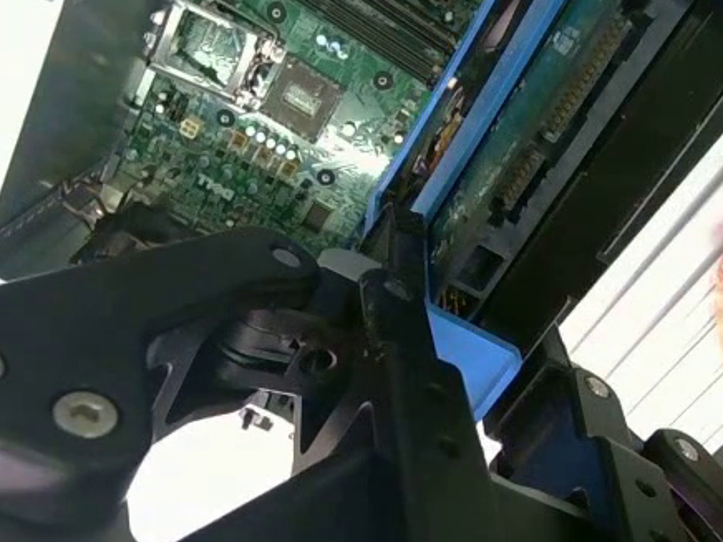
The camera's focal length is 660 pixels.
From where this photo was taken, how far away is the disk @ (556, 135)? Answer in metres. Roughly 0.116 metres.
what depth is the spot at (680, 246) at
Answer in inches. Somewhere near 18.7 inches.
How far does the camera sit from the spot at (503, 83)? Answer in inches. The camera is 5.6 inches from the spot at (503, 83).
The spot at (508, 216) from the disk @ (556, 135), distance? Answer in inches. Roughly 0.7 inches.
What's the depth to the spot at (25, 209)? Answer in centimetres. Looks like 36.9 centimetres.
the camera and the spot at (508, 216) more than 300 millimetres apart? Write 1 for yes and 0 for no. 0
